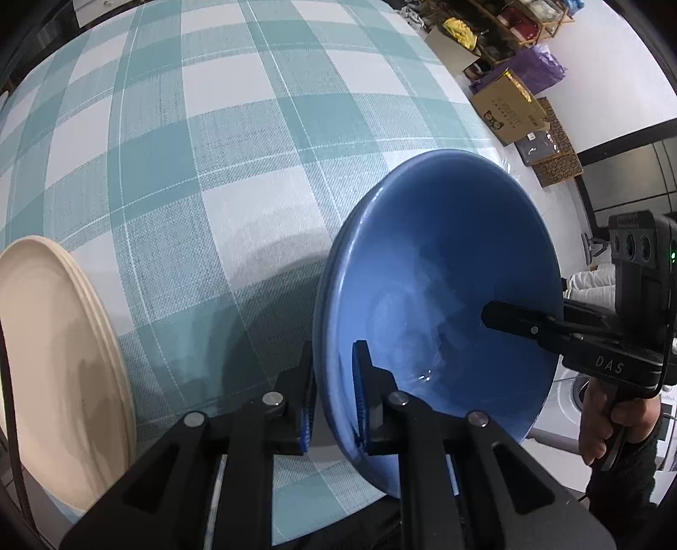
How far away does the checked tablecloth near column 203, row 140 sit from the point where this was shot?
approx. 157 mm
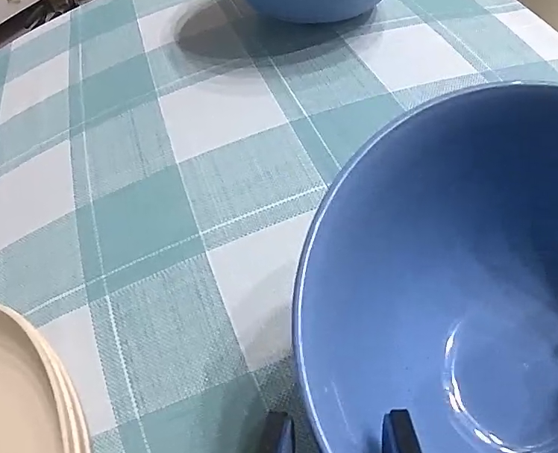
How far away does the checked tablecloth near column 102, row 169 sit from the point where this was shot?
approx. 300 mm
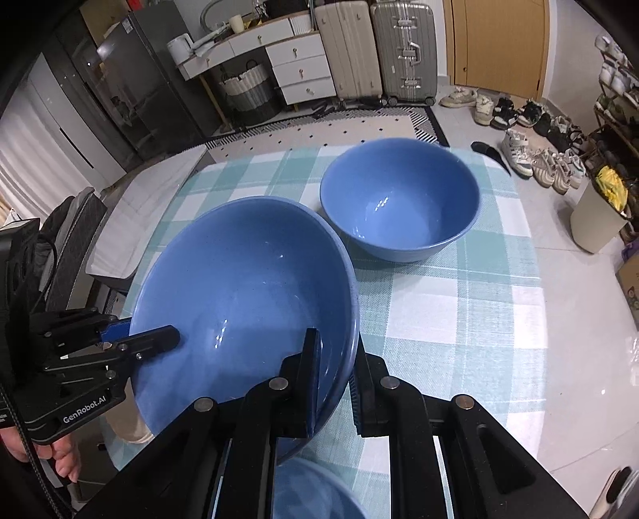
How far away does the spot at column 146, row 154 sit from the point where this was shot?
approx. 1718 mm
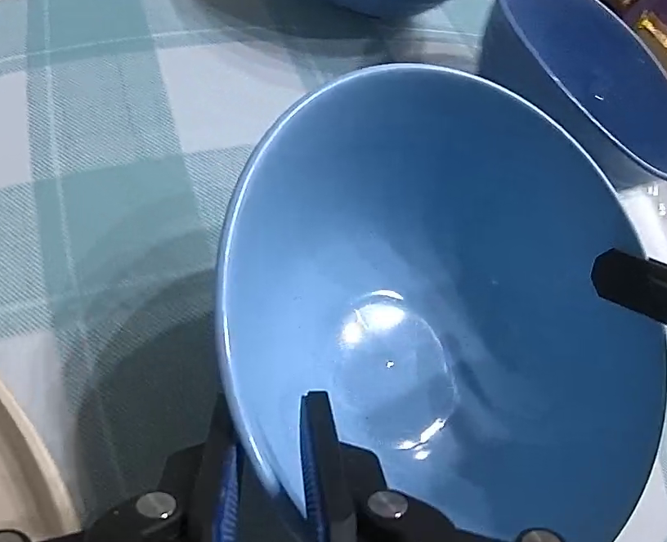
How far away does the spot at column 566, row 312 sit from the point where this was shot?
approx. 191 mm
